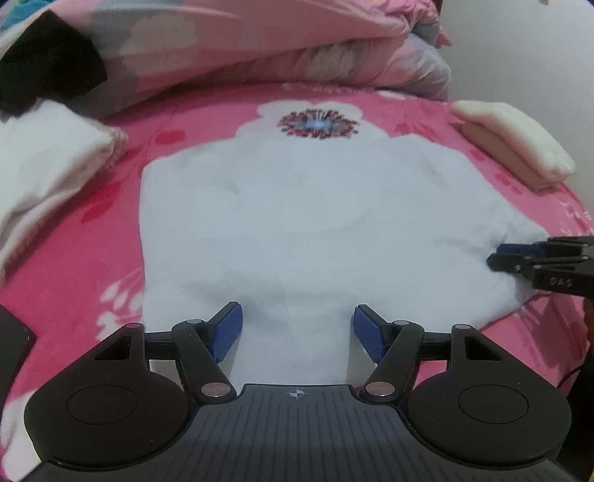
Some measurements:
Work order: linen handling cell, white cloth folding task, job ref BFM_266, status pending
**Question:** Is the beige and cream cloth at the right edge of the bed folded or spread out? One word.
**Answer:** Folded

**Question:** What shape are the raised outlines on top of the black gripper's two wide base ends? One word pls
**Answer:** Circular

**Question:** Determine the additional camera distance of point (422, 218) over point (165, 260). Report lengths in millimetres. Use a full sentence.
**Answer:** Behind point (165, 260), at a greater camera distance, sits point (422, 218), by 67 mm.

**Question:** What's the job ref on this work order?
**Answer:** The job ref is BFM_266.

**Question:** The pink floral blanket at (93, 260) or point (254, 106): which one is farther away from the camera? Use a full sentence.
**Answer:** Between the pink floral blanket at (93, 260) and point (254, 106), the one lying at greater depth is point (254, 106).

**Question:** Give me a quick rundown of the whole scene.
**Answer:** A white cloth is laid over a bed with a pink floral cover, with bunched patterned bedding at the back and more fabric around the sides. A black gripper with blue pads is in the foreground, and another similar black and blue device reaches in from the right, touching the cloth.

